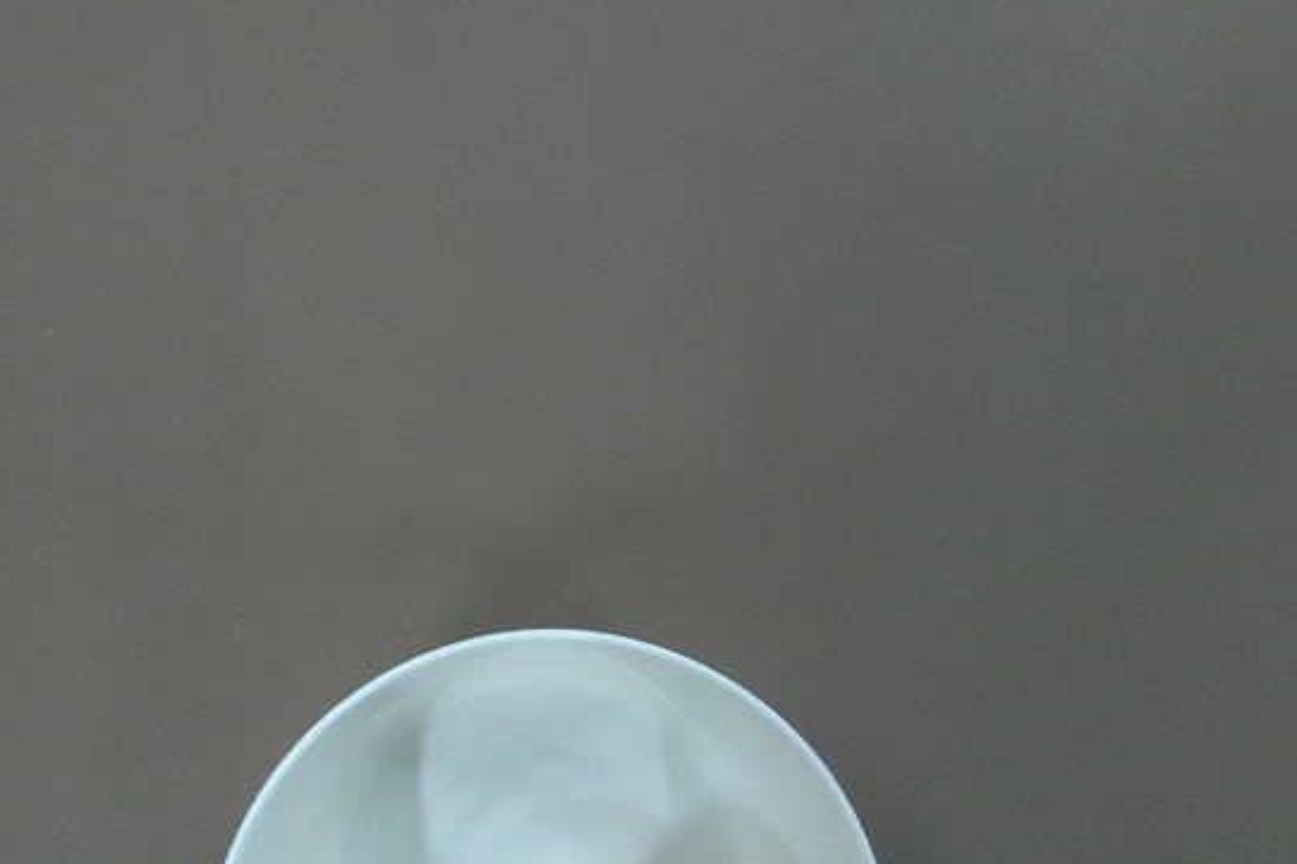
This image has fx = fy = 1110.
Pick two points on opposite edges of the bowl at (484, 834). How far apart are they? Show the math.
Real size ~ 10.8 cm
Edge pixels: (242, 826), (860, 826)
Apparent size = 860 - 242 = 618 px
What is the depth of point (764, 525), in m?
0.24
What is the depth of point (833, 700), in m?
0.24
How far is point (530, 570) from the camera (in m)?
0.24
